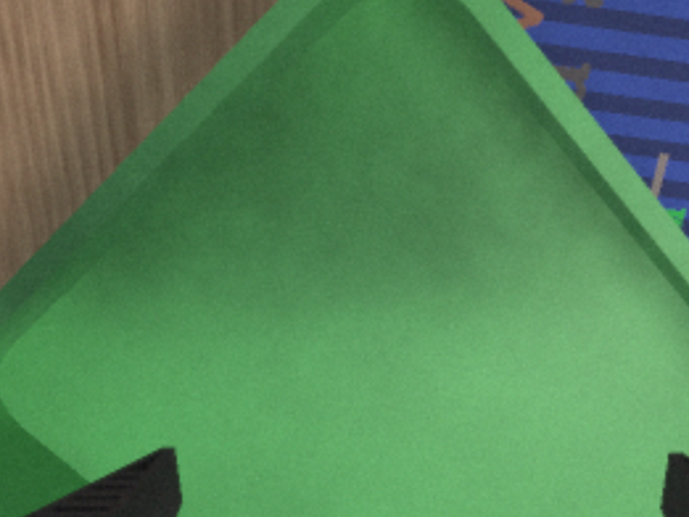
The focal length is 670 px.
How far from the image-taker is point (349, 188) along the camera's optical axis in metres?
0.200

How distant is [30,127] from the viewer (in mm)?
209

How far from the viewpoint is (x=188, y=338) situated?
0.220 m

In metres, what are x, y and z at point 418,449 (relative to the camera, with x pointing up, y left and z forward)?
(-0.066, -0.026, 0.224)

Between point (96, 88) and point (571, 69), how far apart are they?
13.7cm

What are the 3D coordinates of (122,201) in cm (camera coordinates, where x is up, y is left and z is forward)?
(1.3, 4.9, 15.5)

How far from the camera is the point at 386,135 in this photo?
194 millimetres

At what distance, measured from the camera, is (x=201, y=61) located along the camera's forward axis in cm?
19.7

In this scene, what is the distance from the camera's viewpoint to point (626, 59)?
183 mm

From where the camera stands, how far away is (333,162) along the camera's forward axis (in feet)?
0.650

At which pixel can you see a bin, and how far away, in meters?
[378,354], 0.215 meters

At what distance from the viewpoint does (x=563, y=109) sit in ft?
0.455
